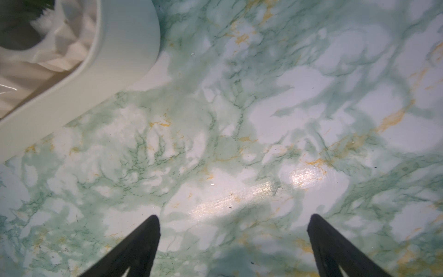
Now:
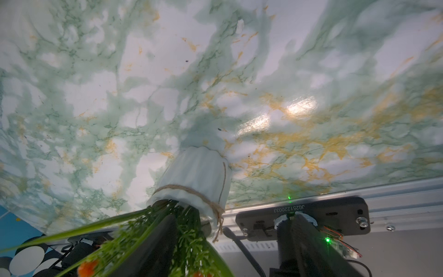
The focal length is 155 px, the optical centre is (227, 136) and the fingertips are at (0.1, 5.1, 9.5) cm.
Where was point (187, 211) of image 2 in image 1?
out of view
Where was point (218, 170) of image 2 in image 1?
out of view
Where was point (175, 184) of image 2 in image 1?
out of view
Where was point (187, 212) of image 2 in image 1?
out of view
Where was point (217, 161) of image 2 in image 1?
out of view
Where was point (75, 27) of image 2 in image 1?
[137, 174]
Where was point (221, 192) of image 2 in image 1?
out of view
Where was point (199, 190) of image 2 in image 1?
out of view
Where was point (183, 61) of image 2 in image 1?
[226, 207]
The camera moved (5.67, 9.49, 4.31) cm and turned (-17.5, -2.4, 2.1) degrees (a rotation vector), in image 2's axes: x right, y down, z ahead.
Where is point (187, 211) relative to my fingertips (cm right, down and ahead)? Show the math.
Match in image 1: out of view, so can't triangulate
Depth: about 15.0 cm
Right of the camera: about -3.9 cm
Down from the camera: about 6.8 cm
Offset = (right, down, depth) - fingertips = (-3.9, 6.8, 15.0) - (0.1, 5.1, 9.5) = (-4.0, 1.7, 5.5) cm
Is that point where the fingertips would close? no
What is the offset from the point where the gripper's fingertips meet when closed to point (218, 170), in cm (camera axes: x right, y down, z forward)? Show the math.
Match in image 1: out of view, so can't triangulate
Depth: about 19.4 cm
Right of the camera: about -1.2 cm
Down from the camera: about 4.0 cm
Offset = (right, down, depth) - fingertips = (-1.2, 4.0, 19.4) - (0.1, 5.1, 9.5) = (-1.3, -1.1, 9.9) cm
Is that point where the fingertips would close? no
